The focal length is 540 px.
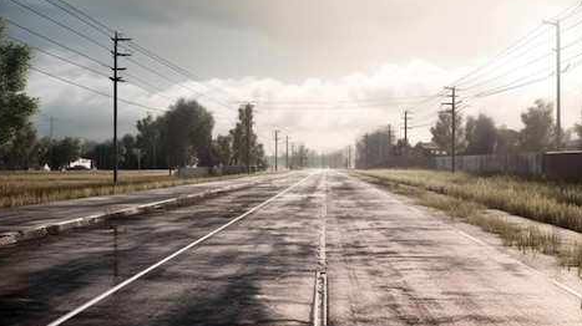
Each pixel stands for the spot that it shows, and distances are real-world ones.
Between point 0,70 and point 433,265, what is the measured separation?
160 ft

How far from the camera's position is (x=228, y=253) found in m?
11.1

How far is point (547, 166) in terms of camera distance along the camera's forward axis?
35432 mm

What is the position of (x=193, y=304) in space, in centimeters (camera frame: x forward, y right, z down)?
(693, -121, 177)

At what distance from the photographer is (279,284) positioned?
811cm

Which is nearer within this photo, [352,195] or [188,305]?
[188,305]

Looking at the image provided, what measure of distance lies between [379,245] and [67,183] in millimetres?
38618

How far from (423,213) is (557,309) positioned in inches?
539

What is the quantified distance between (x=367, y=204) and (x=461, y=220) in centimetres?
725

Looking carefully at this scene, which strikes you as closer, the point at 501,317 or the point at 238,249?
the point at 501,317

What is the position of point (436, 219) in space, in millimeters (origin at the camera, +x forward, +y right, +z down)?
(17969, 4874, 1896)

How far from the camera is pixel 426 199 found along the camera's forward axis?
87.5 feet

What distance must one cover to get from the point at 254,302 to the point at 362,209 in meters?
15.3

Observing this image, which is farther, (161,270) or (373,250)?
(373,250)

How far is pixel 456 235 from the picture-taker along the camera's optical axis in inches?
545

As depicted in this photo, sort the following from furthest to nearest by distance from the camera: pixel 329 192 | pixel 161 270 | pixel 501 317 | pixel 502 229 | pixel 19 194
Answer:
pixel 329 192
pixel 19 194
pixel 502 229
pixel 161 270
pixel 501 317

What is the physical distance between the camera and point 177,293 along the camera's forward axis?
7.59 m

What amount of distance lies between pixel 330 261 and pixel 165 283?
3165 mm

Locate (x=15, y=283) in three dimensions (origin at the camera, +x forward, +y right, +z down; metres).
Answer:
(8.42, -4.11, 1.80)

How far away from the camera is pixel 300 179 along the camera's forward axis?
65942 mm

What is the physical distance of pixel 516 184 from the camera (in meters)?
31.3

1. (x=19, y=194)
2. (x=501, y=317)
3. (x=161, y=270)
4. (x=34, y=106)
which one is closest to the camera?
(x=501, y=317)

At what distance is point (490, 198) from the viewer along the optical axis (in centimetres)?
2462
